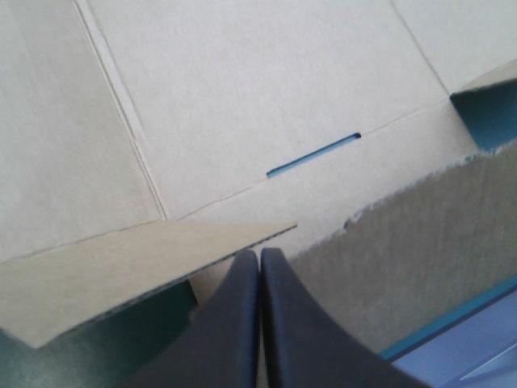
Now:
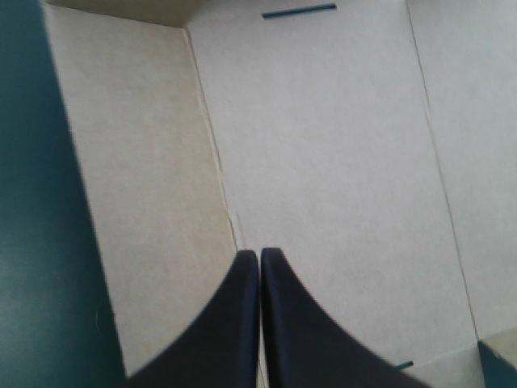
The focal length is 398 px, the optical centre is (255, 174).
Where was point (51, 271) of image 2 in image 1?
out of view
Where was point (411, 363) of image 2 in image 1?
[357, 134]
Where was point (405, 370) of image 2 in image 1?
[353, 145]
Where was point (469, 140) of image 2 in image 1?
out of view
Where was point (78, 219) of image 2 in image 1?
out of view
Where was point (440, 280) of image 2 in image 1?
[370, 32]
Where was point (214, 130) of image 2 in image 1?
out of view
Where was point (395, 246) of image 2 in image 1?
[296, 3]
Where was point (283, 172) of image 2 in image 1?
out of view
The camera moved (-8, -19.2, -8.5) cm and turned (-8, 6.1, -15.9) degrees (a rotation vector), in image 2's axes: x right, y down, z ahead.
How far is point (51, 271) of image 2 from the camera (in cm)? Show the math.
In image 1: out of view, so can't triangulate
Depth by eye ≈ 26.3 cm
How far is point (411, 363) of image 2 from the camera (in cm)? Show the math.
In image 1: (357, 134)
Lens distortion: small
Without the rotation = (357, 134) rotated by (8, -6.1, 15.9) degrees = (329, 103)
Disparity in y = 103 - 363 = -260 px
Pixels from centre = 103 - 174 = -71 px
Depth = (focal length × move down - pixels from centre × move ahead) / disparity = (398 × (-19.2) - (-71) × (-8.5)) / (-260) = (-7641.6 - 603.5) / (-260) = -8245.1 / (-260) = 31.7 cm
